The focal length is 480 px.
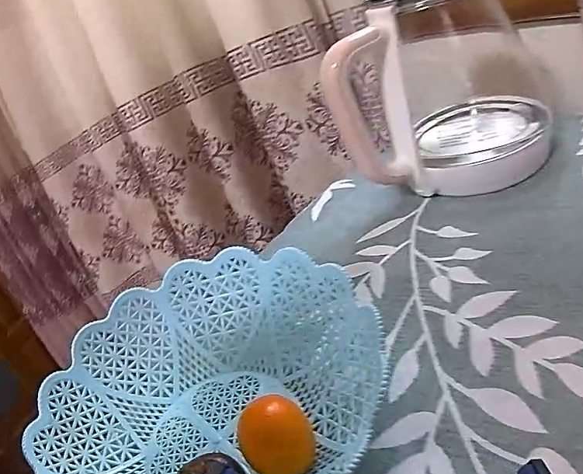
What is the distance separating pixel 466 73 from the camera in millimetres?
381

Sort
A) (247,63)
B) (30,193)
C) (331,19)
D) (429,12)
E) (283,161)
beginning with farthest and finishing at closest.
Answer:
(30,193) > (283,161) > (247,63) > (331,19) > (429,12)

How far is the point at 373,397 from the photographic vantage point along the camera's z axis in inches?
7.54

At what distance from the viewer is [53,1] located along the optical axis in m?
0.84

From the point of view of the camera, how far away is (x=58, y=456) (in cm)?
24.1

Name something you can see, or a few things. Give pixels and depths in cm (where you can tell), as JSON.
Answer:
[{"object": "orange", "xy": [277, 438], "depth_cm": 20.4}, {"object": "glass kettle", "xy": [452, 88]}, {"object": "light-blue lattice basket", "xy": [135, 367], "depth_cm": 30.5}]

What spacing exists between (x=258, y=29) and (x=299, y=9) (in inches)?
2.72

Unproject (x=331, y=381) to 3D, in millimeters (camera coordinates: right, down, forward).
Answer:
(21, 78, 250)

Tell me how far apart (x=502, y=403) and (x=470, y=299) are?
8.3cm

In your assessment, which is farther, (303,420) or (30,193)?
(30,193)

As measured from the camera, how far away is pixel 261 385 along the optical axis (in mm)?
282

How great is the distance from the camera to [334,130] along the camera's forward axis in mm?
647

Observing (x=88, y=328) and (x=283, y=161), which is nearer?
(x=88, y=328)

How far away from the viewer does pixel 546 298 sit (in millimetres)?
248

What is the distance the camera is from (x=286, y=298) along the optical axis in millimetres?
294

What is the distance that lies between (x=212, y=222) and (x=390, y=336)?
0.63m

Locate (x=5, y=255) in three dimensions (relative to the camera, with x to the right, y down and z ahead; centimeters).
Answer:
(-91.3, 0.4, 132.8)

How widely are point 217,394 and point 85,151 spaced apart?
40.09 inches
